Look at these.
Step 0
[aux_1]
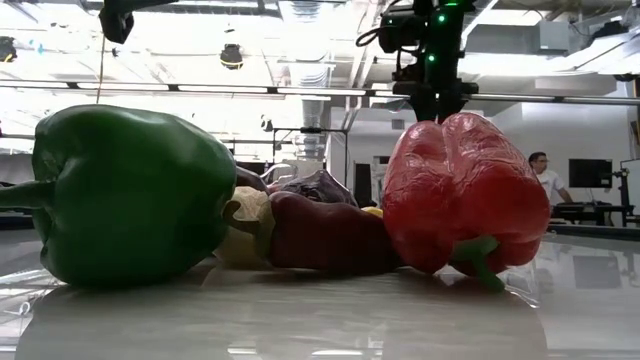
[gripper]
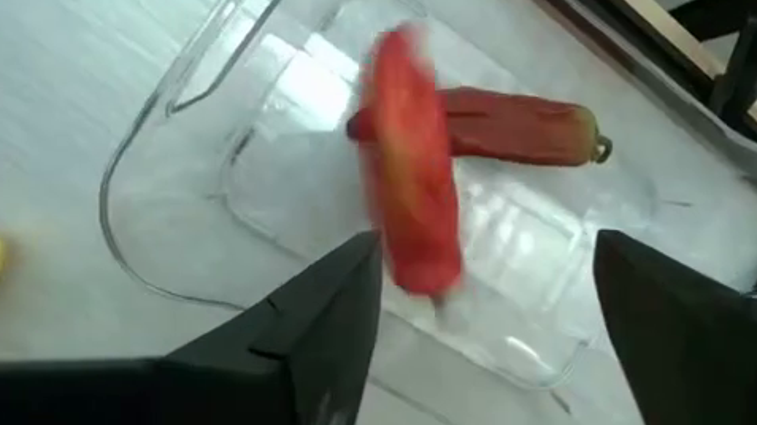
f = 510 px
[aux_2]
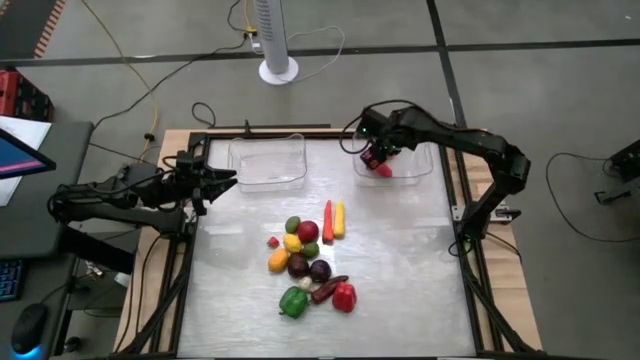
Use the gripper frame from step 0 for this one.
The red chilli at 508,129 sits 150 mm from the gripper's fingertips.
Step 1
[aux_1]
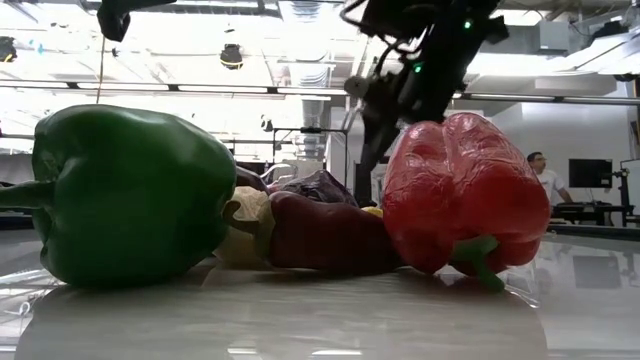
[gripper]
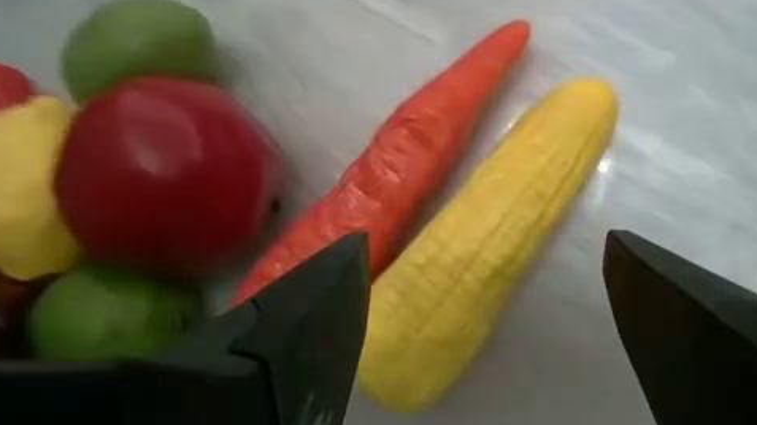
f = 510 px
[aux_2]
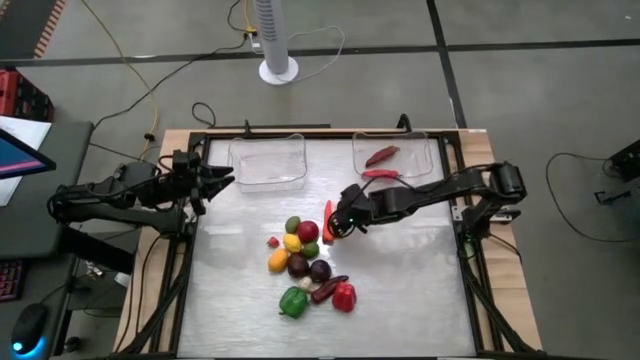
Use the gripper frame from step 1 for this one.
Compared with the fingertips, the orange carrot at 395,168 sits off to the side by 25 mm to the left.
